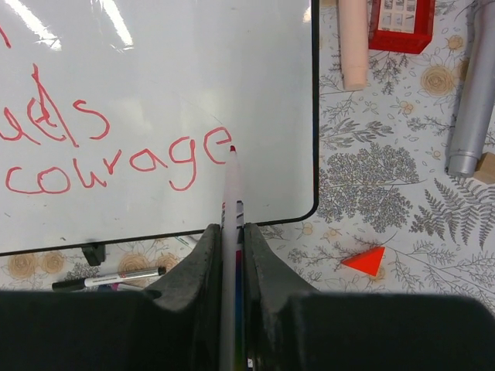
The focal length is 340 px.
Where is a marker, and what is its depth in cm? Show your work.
Location: (95, 281)
Opposite edges: (52, 288), (165, 269)
Size in the image = √((165 − 52)² + (288 − 269)²) = 115 px
Physical size ≈ 14.1 cm
Distance from the camera = focal length × physical size ÷ size in the image = 340 × 14.1 ÷ 115 = 41.7 cm
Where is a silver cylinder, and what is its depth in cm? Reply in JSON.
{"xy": [473, 125], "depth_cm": 36.9}
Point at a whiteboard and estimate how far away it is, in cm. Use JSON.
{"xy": [118, 88], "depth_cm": 27.8}
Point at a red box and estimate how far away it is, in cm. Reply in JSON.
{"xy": [384, 40], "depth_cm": 40.2}
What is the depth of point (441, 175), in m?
0.40
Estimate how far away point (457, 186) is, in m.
0.39
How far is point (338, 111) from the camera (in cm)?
41.5
